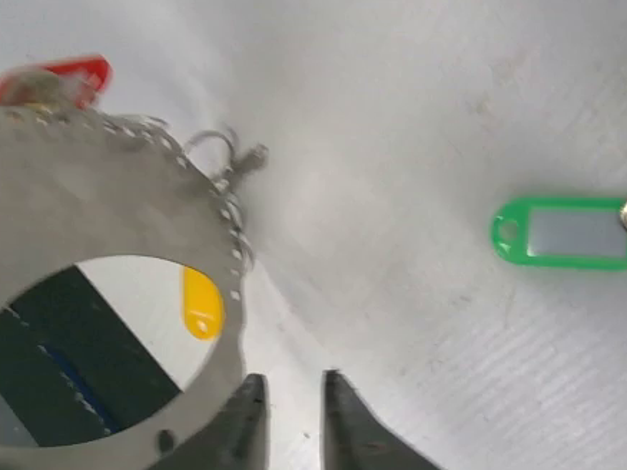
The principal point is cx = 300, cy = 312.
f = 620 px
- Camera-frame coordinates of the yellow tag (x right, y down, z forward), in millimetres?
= (-40, -1, 269)
